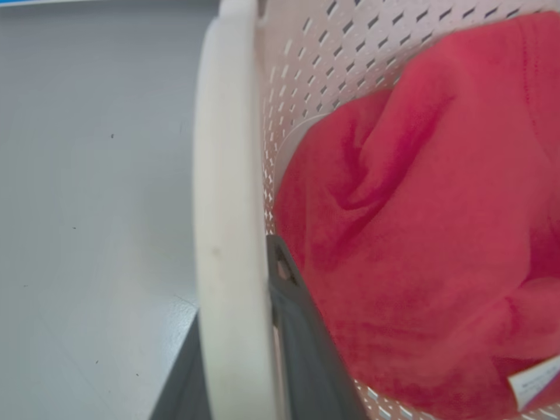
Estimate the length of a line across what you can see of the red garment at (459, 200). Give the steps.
True size ≈ 15.2 cm
Endpoints: (414, 59), (514, 372)
Apparent size = √((514 - 414)² + (372 - 59)²) = 329 px
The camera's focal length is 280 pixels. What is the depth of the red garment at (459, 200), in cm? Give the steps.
Distance from the camera = focal length × true size / apparent size = 280 × 15.2 / 329 = 12.9 cm
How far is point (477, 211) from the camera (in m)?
0.117
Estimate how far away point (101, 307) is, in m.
0.199
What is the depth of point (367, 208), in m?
0.134
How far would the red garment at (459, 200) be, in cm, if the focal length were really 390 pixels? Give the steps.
Distance from the camera = focal length × true size / apparent size = 390 × 15.2 / 329 = 18.0 cm
